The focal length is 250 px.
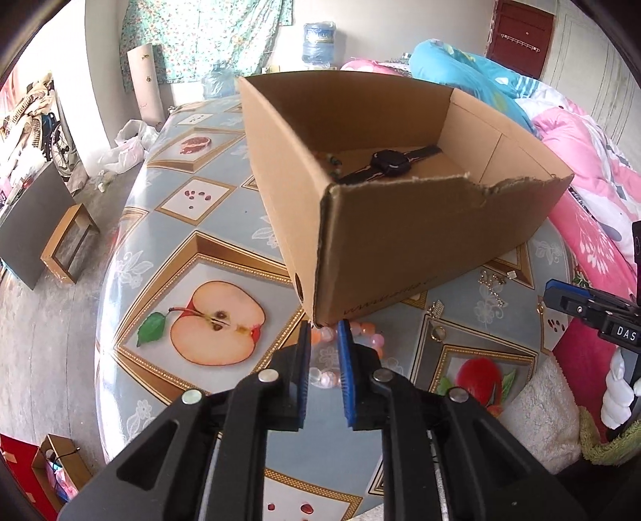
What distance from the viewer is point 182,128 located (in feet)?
1.169

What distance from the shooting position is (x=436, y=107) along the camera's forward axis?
0.276 meters

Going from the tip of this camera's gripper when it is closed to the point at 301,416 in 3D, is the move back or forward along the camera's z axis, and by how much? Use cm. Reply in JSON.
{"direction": "back", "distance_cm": 6.3}

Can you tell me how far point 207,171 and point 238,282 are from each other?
0.569ft

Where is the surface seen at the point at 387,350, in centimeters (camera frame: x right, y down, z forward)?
(4.6, 5.6, 16.1)

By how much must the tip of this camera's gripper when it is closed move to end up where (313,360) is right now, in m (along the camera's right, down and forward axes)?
(-0.004, 0.025, 0.023)

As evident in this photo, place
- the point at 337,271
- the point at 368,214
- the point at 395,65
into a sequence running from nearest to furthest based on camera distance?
the point at 368,214 → the point at 337,271 → the point at 395,65

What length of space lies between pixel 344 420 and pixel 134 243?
242 mm

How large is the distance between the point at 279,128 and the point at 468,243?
5.17 inches

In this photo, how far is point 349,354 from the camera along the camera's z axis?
0.091m

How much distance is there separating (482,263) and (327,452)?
21.2 centimetres

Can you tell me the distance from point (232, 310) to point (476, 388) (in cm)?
19.1

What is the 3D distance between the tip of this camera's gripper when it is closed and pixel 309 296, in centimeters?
2.1

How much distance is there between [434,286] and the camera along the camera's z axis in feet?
0.612

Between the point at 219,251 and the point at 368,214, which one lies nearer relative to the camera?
the point at 368,214

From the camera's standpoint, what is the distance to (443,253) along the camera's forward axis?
0.135 m

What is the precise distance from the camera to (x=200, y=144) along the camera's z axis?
1.018ft

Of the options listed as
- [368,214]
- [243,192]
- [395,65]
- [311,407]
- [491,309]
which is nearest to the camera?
[368,214]

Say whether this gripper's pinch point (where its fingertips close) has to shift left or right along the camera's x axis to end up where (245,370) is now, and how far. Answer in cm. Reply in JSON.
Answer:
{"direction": "left", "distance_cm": 4.8}

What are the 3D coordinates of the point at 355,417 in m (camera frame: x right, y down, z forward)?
(0.011, 0.045, 0.065)

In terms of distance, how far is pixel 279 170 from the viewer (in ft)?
0.395

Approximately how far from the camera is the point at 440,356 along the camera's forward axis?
0.158 m

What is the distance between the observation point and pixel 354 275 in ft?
0.371

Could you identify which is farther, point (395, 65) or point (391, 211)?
point (395, 65)

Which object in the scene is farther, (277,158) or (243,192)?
(243,192)

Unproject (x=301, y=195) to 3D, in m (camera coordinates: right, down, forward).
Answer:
(-0.007, -0.029, 0.092)

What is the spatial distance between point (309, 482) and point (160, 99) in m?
2.247
